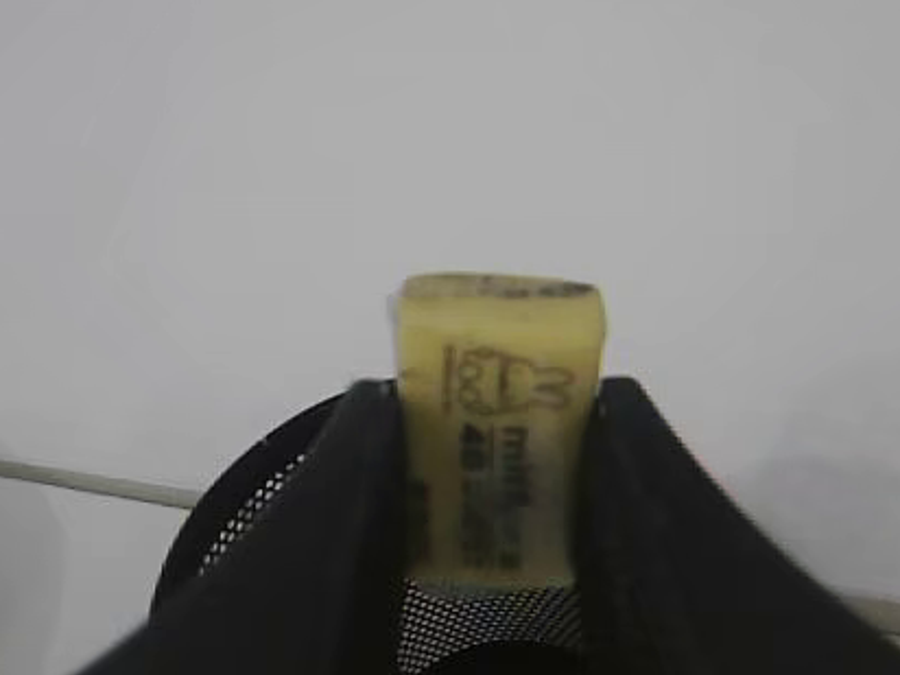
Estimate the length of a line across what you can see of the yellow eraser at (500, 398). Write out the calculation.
Physical span ~ 3.4 cm
Opposite edges: (500, 276), (500, 590)
Apparent span = 590 - 276 = 314 px
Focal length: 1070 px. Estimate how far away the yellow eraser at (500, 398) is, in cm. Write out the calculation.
Depth = focal length * physical span / apparent span = 1070 * 3.4 / 314 = 11.6 cm
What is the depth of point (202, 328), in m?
0.401
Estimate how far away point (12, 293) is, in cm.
44.4
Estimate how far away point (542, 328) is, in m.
0.106
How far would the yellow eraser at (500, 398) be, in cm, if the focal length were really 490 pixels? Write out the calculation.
Depth = focal length * physical span / apparent span = 490 * 3.4 / 314 = 5.3 cm
